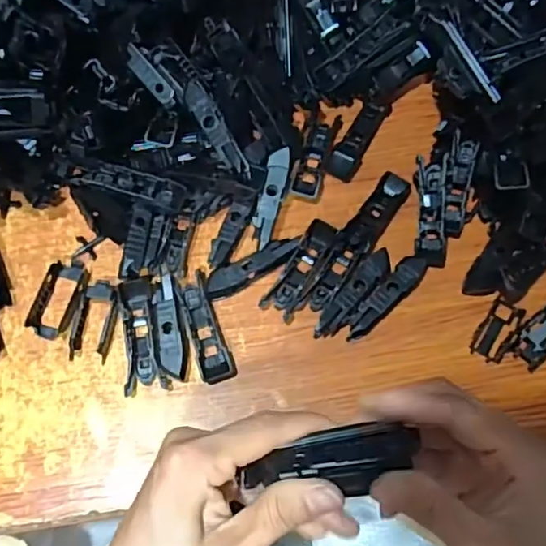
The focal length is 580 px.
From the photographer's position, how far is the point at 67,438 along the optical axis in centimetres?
32.7

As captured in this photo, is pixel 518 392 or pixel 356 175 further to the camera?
pixel 356 175

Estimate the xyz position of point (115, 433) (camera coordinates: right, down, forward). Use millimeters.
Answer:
(-90, 92, 328)

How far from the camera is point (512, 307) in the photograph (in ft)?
1.183

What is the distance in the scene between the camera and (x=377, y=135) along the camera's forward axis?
0.406m

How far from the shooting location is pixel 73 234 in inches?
14.58

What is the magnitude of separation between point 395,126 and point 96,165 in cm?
20.6

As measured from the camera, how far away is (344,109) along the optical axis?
406 mm

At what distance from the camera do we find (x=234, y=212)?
35.9 cm

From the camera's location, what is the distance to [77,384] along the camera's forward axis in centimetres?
33.8

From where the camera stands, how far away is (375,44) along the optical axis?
382 mm

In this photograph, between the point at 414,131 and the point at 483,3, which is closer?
the point at 483,3

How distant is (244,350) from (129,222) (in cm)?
10.5

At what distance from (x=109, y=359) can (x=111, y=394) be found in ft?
0.068

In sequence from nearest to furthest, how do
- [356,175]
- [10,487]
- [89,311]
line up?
[10,487] → [89,311] → [356,175]

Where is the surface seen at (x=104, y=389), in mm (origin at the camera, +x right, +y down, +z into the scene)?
(-100, 69, 338)

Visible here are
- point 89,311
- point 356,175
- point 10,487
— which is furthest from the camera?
point 356,175

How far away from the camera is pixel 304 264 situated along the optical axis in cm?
36.4

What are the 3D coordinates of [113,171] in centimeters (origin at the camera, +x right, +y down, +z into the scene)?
(-10.0, -6.3, 35.6)

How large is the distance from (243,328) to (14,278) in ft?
0.486

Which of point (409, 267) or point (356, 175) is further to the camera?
point (356, 175)

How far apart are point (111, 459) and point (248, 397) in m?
0.085

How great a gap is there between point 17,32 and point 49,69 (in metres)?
0.026
